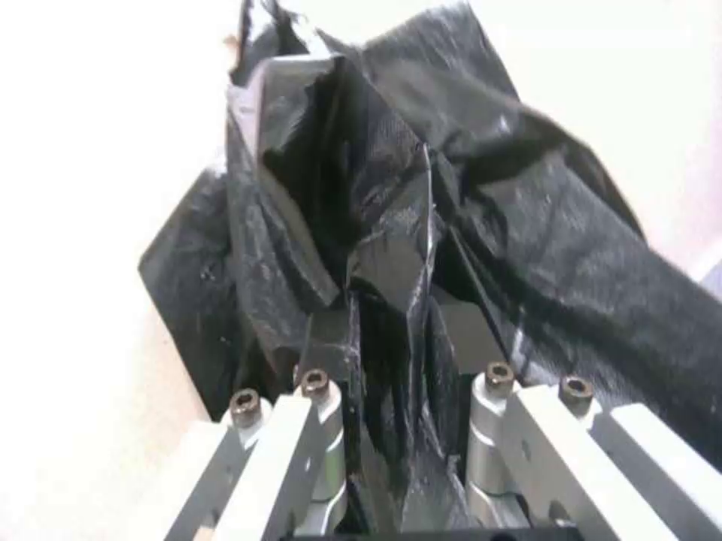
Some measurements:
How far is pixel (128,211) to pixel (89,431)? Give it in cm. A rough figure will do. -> 12
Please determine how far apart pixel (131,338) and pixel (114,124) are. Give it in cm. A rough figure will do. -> 12
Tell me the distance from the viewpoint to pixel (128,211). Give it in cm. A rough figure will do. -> 26
